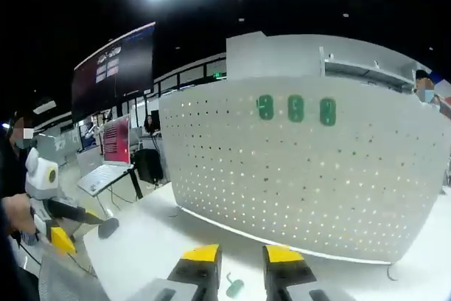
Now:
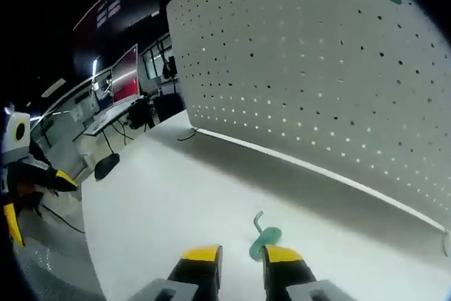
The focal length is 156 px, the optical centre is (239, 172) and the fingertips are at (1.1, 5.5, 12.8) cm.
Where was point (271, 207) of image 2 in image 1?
[237, 269]
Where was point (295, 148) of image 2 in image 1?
[257, 229]
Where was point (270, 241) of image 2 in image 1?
[238, 288]
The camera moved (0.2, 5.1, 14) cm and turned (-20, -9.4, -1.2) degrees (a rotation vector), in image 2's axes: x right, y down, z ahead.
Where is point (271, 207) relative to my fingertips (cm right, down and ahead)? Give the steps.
Same point in image 1: (237, 269)
Lens distortion: too large to triangulate
Estimated depth ≈ 20.5 cm
Right of the camera = (x − centre x) × depth ÷ focal length = (271 − 239) × 20.5 ÷ 156 = 4.2 cm
Down from the camera = (y − centre y) × depth ÷ focal length = (207 − 172) × 20.5 ÷ 156 = 4.6 cm
From the fingertips = (right, down, depth) − fingertips = (4.2, 4.6, 20.5) − (1.1, 5.5, 12.8) = (3.1, -0.9, 7.7) cm
Would closing now pinch that exact spot? no
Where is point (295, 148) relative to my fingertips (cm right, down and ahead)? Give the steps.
Same point in image 1: (257, 229)
Lens distortion: too large to triangulate
Estimated depth ≈ 24.7 cm
Right of the camera ≈ 9.2 cm
Down from the camera ≈ -4.0 cm
From the fingertips = (right, down, depth) − fingertips = (9.2, -4.0, 24.7) − (1.1, 5.5, 12.8) = (8.1, -9.5, 11.9) cm
Would closing now pinch that exact spot? no
